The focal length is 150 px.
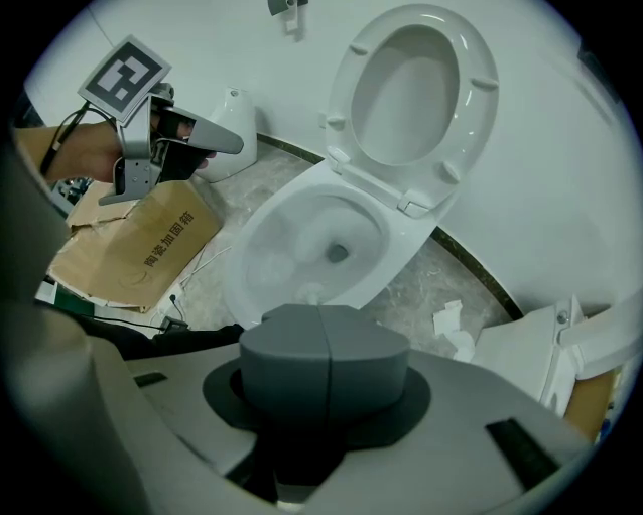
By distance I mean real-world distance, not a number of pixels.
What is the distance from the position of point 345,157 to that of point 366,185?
0.10 metres

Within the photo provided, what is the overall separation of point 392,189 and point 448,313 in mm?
652

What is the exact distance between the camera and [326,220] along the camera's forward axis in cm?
51.1

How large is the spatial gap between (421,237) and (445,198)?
103 mm

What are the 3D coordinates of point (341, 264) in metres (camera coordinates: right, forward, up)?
(0.071, 0.545, -0.026)

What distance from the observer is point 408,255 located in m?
0.30

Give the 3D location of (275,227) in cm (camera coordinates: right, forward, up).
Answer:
(-12.0, 38.2, 7.9)

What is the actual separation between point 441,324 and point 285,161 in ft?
4.69

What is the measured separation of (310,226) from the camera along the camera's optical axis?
0.50 metres

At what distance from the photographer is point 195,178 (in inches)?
41.79

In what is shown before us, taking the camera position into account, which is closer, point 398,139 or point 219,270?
point 398,139

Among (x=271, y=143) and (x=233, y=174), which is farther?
(x=271, y=143)

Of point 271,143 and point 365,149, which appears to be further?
point 271,143

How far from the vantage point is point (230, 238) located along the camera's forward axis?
0.78 m

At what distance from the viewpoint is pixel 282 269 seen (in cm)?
43.5

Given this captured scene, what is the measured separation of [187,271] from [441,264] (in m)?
1.40

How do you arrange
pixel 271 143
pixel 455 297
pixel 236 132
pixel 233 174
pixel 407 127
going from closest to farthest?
pixel 407 127 → pixel 455 297 → pixel 236 132 → pixel 233 174 → pixel 271 143

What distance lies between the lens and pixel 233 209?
86.8 cm

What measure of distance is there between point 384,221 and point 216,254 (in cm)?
83.8

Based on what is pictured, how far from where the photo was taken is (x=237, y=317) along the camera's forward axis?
25.2cm

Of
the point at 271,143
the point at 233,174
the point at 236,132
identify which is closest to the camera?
the point at 236,132

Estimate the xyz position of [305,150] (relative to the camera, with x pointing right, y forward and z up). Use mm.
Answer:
(-112, 965, 777)

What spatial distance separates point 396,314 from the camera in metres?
0.60
